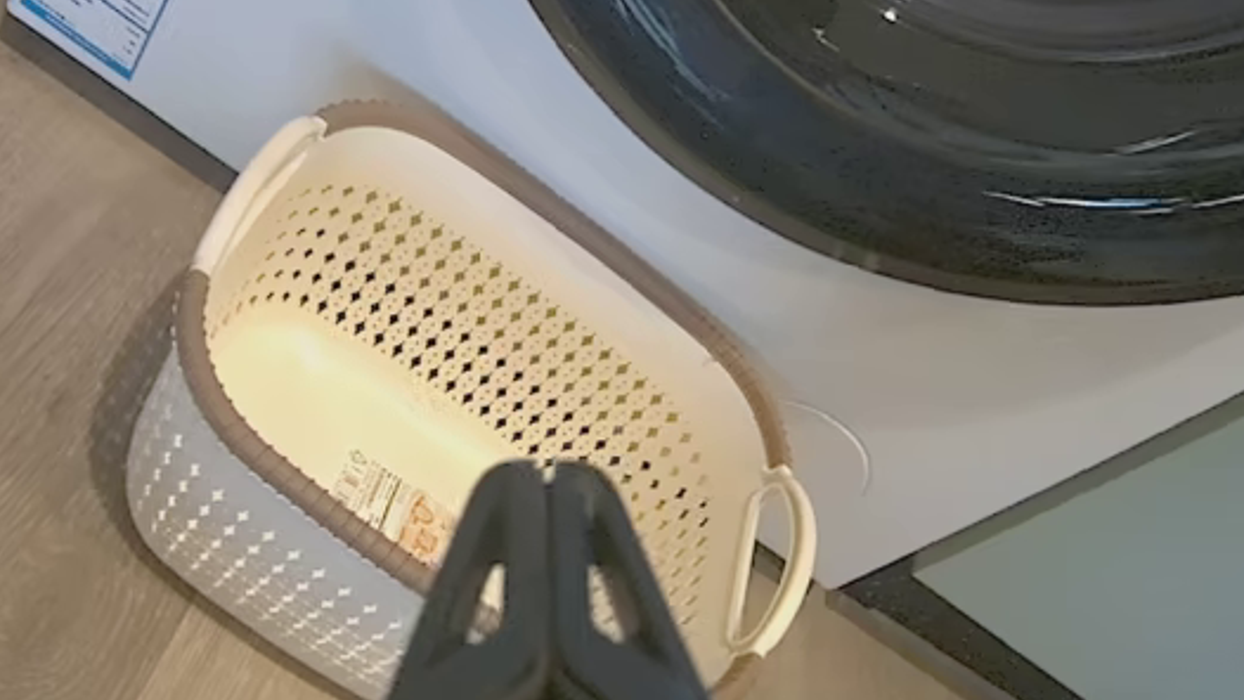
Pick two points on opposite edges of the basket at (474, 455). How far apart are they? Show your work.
Actual span ≈ 25.0 cm
Endpoints: (320, 673), (622, 249)
Span in the image = sqrt((622 - 320)^2 + (673 - 249)^2) = 521 px
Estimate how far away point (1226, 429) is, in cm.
56.5
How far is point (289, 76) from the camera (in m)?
0.583
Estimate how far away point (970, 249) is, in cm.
49.0
